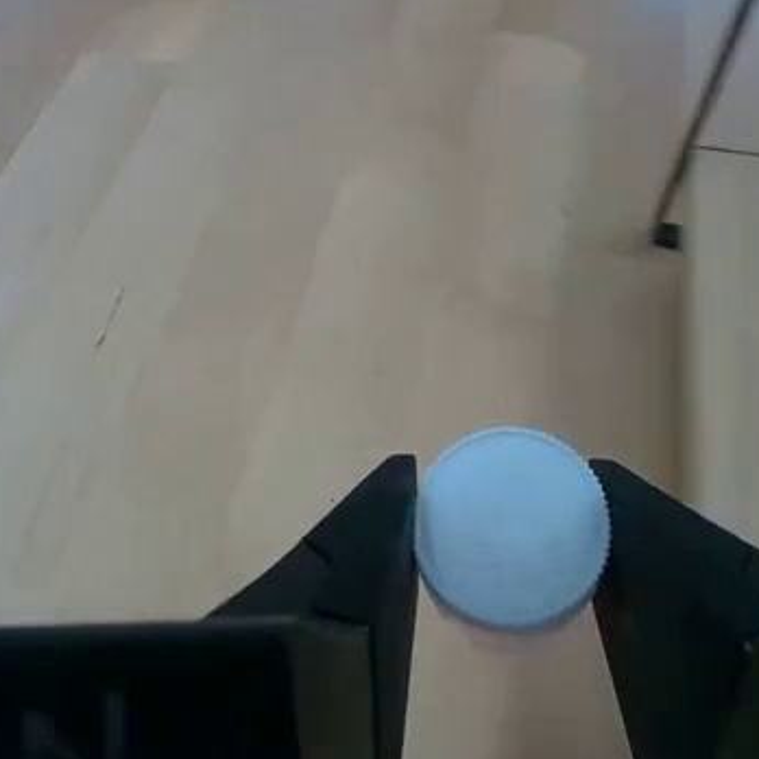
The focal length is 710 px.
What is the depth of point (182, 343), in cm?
25.6
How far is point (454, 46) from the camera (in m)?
0.343
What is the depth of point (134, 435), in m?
0.238
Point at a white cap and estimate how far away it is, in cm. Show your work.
Location: (513, 504)
Opposite edges: (505, 629), (521, 431)
Size in the image = √((521 - 505)² + (629 - 431)²) = 199 px
Real size ≈ 2.6 cm
Depth = focal length · real size / size in the image = 710 · 2.6 / 199 = 9.3 cm
